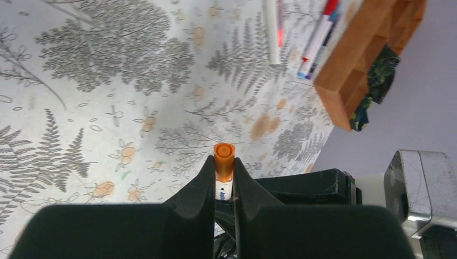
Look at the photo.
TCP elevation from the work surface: 4 inches
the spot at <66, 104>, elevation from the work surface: 0 inches
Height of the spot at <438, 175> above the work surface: 8 inches
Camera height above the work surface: 7 inches
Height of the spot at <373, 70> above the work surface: 2 inches
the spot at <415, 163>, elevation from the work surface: 8 inches
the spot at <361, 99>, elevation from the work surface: 2 inches
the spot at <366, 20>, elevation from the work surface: 1 inch
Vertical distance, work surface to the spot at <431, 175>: 8 inches
